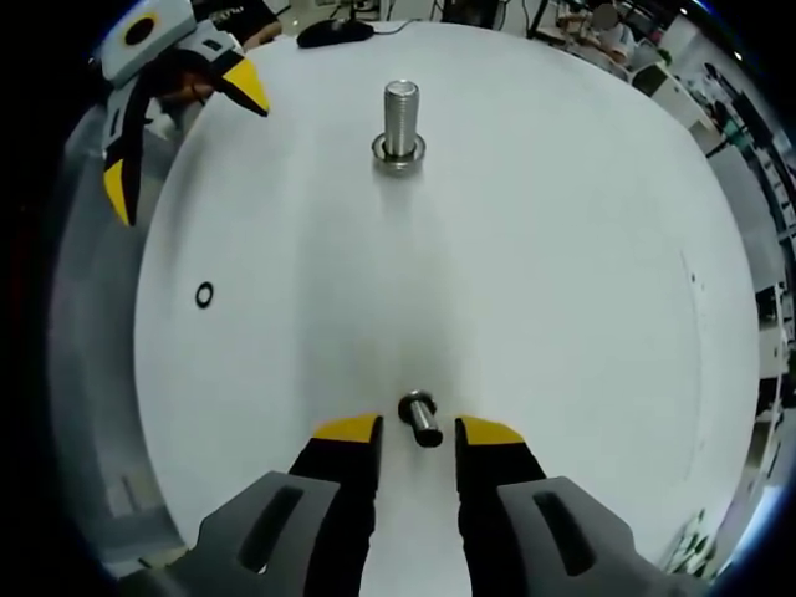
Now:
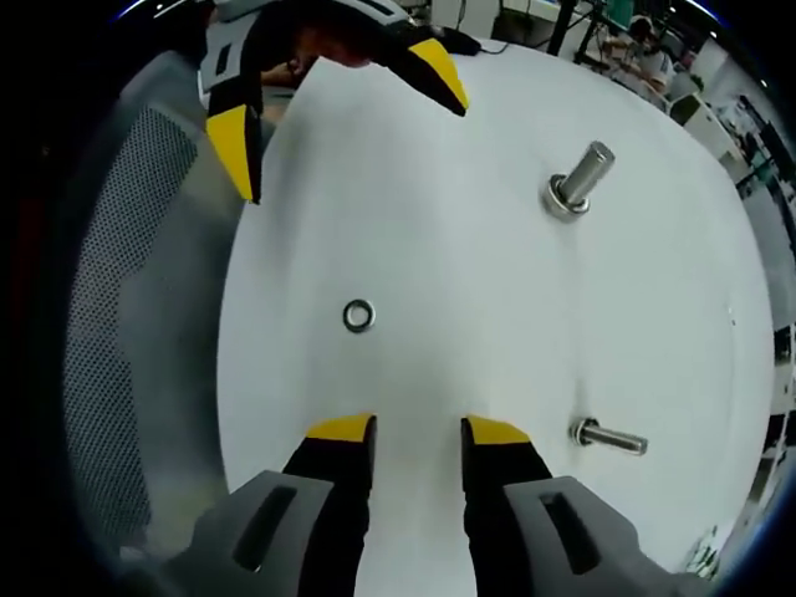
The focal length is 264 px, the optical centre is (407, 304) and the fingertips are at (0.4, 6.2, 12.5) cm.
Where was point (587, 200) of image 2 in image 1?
[416, 149]
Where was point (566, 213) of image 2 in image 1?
[396, 168]
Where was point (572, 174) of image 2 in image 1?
[387, 127]
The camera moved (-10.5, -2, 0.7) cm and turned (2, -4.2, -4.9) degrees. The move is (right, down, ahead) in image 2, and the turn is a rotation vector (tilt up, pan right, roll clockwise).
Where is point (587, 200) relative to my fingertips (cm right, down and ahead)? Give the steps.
Same point in image 1: (416, 149)
Lens distortion: too large to triangulate
Depth ≈ 14.8 cm
Right of the camera ≈ 13.0 cm
Down from the camera ≈ -7.5 cm
Offset = (right, down, depth) − fingertips = (13.0, -7.5, 14.8) − (0.4, 6.2, 12.5) = (12.6, -13.7, 2.3) cm
If I closed now, would that point be between the fingertips? no
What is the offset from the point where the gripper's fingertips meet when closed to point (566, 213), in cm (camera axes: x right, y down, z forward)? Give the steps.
Same point in image 1: (396, 168)
Lens distortion: too large to triangulate
Depth ≈ 15.3 cm
Right of the camera ≈ 11.1 cm
Down from the camera ≈ -6.4 cm
Offset = (right, down, depth) − fingertips = (11.1, -6.4, 15.3) − (0.4, 6.2, 12.5) = (10.7, -12.6, 2.8) cm
If I closed now, would that point be between the fingertips? no
